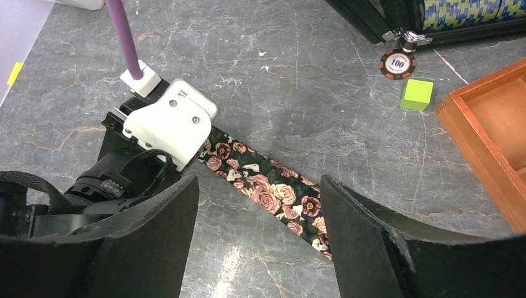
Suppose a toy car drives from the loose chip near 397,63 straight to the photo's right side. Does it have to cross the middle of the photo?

no

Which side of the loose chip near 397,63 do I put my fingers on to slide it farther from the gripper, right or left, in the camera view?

left

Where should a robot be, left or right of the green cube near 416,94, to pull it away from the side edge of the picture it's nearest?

left

